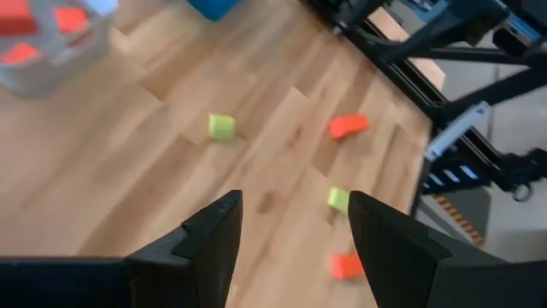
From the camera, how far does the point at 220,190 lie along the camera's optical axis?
1.202 feet

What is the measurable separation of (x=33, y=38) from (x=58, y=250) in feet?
0.79

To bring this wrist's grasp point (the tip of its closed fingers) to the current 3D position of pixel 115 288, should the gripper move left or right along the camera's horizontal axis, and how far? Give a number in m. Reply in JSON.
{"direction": "left", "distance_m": 0.031}

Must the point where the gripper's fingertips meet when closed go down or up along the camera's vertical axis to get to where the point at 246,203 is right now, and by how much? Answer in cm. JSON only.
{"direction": "down", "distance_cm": 4.4}

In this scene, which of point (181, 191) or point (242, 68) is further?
point (242, 68)

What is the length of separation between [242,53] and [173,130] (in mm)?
175

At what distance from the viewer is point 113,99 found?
33.6 centimetres

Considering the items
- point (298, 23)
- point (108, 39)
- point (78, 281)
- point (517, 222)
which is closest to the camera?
point (78, 281)

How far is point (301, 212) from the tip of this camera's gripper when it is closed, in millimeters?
311

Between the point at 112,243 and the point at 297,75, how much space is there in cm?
36.9

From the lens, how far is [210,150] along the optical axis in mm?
375

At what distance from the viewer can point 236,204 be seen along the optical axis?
0.09m

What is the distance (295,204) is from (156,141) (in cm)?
21.0

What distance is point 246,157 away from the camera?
39.7 centimetres

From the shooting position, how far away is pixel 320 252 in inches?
16.07

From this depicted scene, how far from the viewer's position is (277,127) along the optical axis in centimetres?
43.5

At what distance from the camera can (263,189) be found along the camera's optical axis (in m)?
0.40

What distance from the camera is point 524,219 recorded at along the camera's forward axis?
2.48 meters

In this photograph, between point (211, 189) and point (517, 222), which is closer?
point (211, 189)

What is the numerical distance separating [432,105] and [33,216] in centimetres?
70.0

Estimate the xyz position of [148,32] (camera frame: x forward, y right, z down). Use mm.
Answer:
(381, -176, -172)

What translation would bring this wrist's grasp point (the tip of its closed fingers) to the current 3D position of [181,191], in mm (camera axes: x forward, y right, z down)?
(233, -126, 24)

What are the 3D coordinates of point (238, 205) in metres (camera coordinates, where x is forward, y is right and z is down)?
(0.095, -0.013, 0.017)

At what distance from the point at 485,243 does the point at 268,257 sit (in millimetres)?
2489

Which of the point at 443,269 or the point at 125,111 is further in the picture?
the point at 125,111

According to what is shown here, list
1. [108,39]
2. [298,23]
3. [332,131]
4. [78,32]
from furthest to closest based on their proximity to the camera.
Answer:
[298,23] → [332,131] → [108,39] → [78,32]

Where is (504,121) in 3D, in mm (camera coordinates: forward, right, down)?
(2731, 2287, -346)
